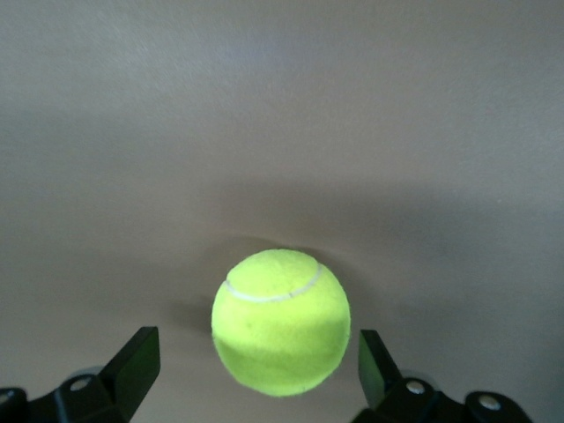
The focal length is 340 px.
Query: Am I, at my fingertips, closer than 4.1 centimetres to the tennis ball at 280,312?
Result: yep
